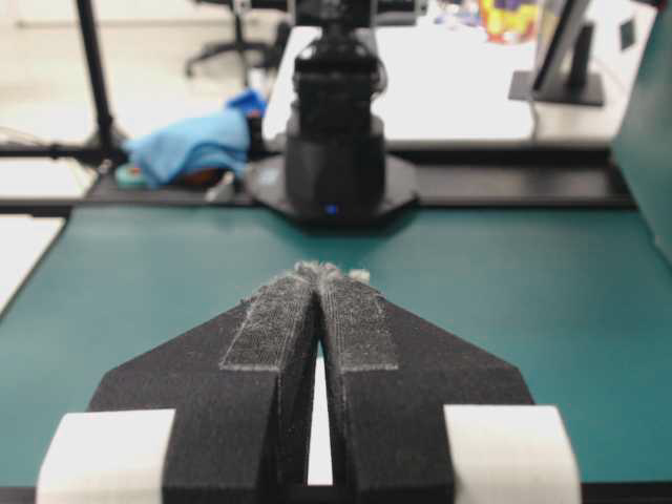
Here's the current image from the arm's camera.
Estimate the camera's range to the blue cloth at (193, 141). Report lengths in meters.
0.871 meters

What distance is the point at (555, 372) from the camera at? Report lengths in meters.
0.575 meters

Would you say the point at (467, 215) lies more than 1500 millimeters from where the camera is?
no

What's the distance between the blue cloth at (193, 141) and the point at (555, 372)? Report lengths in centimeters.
53.0 centimeters

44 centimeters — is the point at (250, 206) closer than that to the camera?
no

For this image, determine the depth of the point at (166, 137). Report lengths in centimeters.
88.0 centimeters

